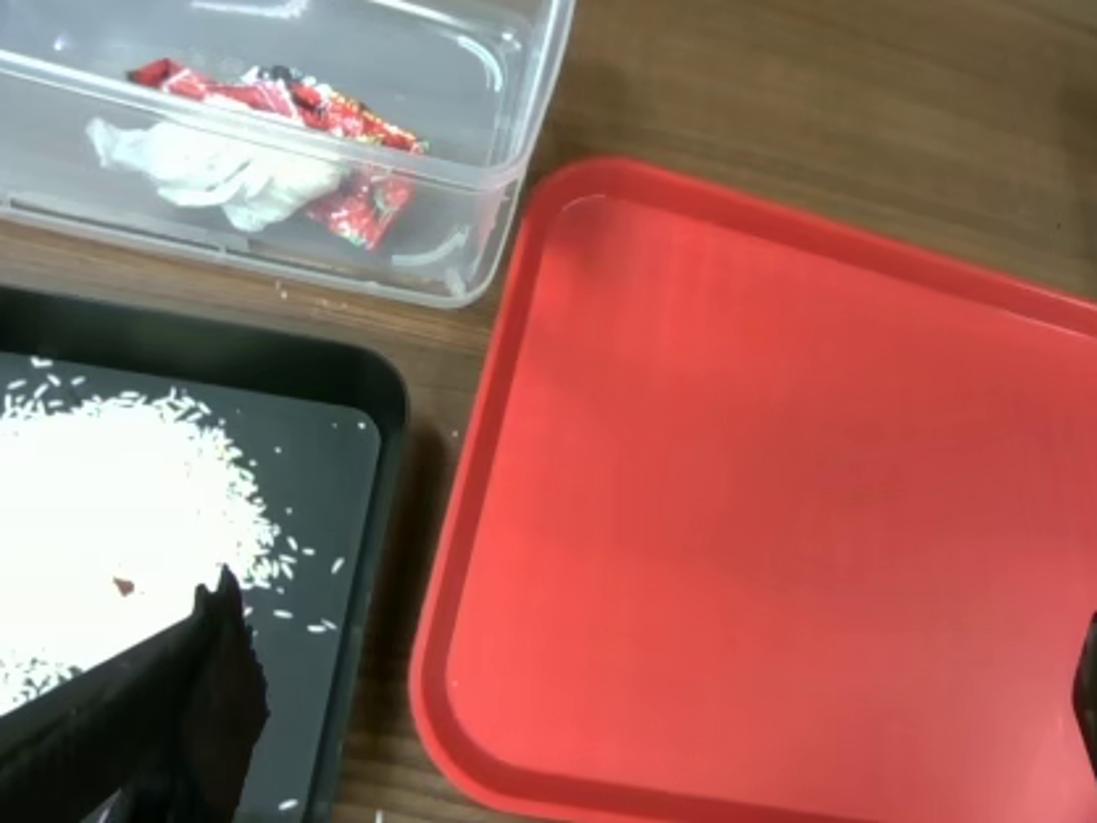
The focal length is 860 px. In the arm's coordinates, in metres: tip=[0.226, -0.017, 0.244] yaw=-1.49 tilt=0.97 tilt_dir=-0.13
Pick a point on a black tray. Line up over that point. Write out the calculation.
Black tray: pixel (132, 348)
Spot straight below the gripper: (465, 750)
Gap right in the picture ≈ -0.142 m
Gap up in the picture ≈ 0.136 m
Picture right, in the arm's axes = (cos(yaw), sin(yaw)) = (cos(-1.49), sin(-1.49)) = (0.081, -0.997)
Picture up, in the arm's axes = (-sin(yaw), cos(yaw)) = (0.997, 0.081)
Move = gap right · picture right + gap up · picture up = -0.142 · (0.081, -0.997) + 0.136 · (0.997, 0.081) = (0.124, 0.153) m
New position = tip + move = (0.226, -0.017) + (0.124, 0.153) = (0.350, 0.136) m
Length of the move = √(0.124² + 0.153²) = 0.197 m
Lined up already (within 0.02 m)? 0.197 ≥ 0.02, so no
